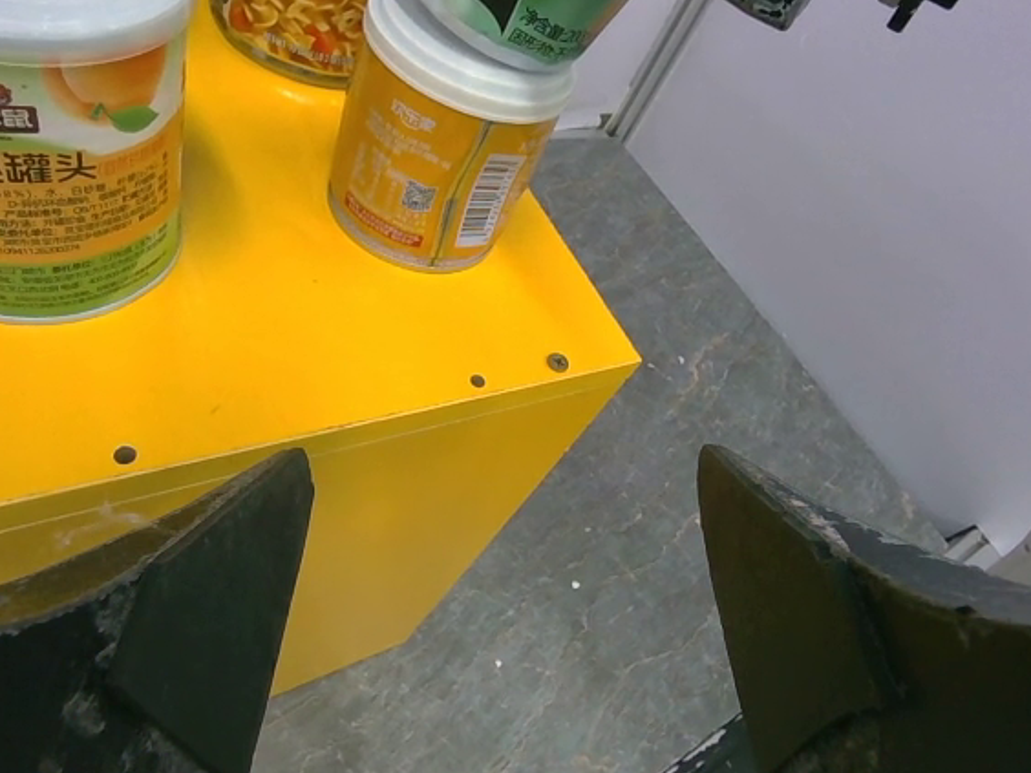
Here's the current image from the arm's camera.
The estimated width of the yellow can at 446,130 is 61 millimeters.
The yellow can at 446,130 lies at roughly 204 millimeters from the camera.
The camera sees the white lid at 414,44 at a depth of 193 millimeters.
